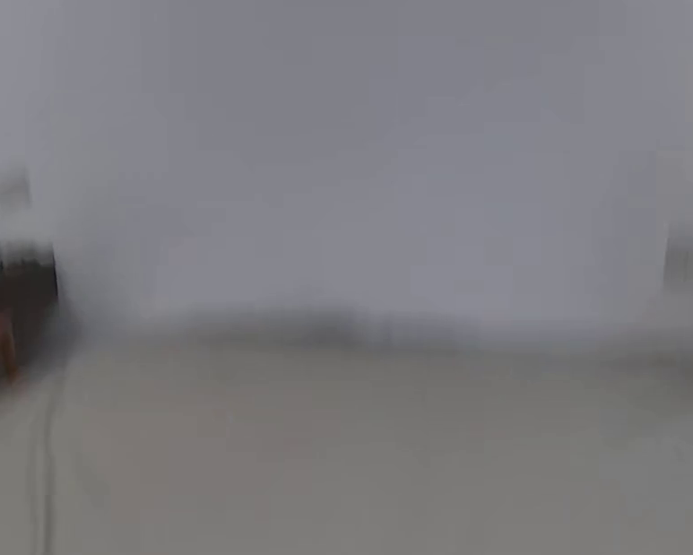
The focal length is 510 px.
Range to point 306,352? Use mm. Around 1382 mm
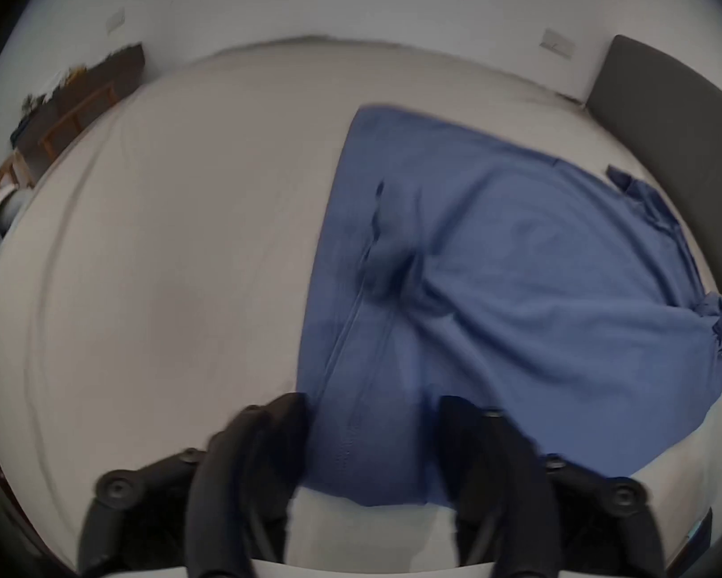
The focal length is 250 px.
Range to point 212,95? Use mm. Around 334 mm
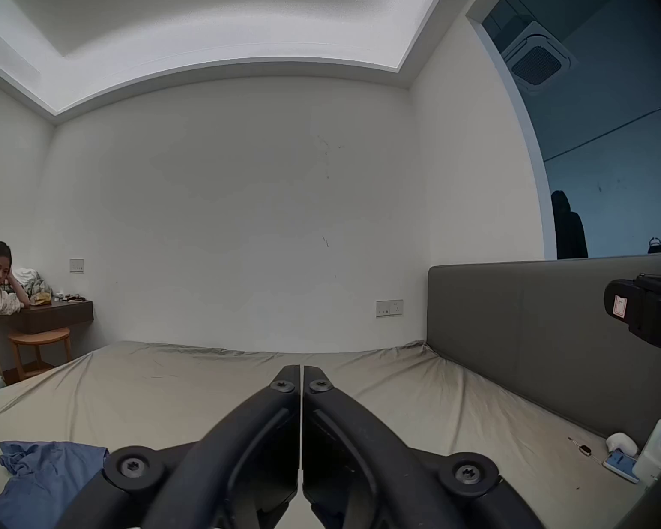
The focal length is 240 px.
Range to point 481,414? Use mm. Around 629 mm
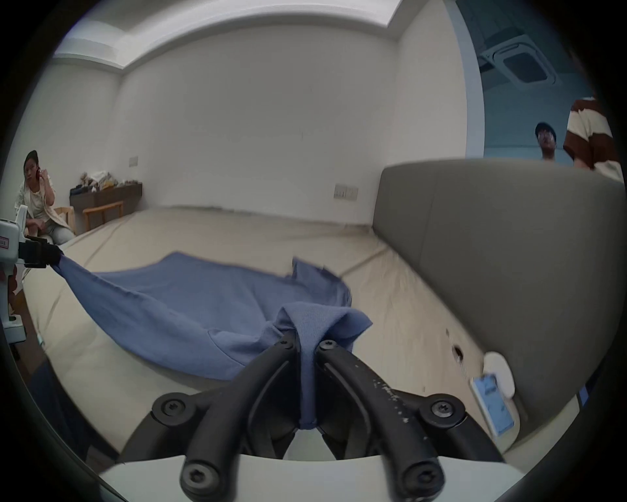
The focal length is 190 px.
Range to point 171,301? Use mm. Around 366 mm
